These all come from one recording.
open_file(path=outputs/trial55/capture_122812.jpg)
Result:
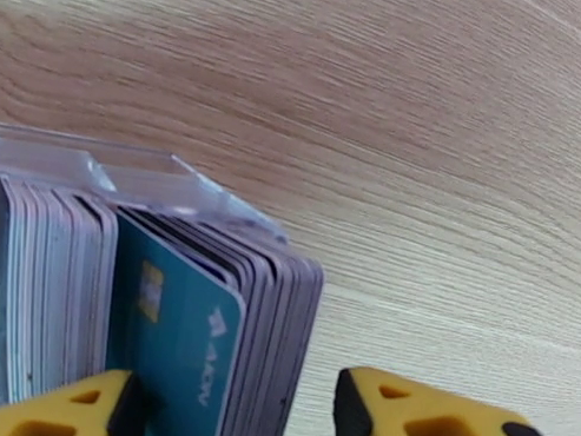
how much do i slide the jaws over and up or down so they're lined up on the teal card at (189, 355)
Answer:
0.010 meters left; 0.017 meters up
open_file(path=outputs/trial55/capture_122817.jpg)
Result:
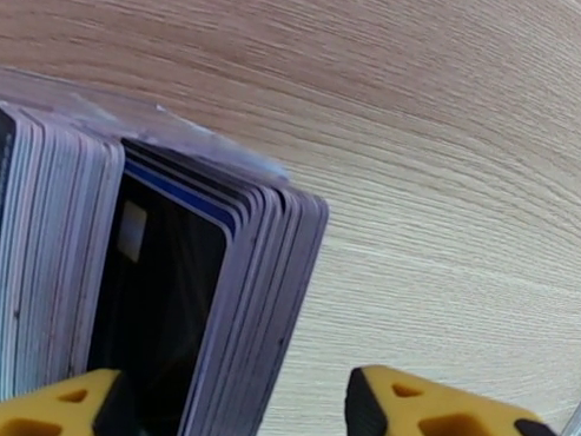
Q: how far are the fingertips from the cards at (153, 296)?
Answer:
0.028 meters
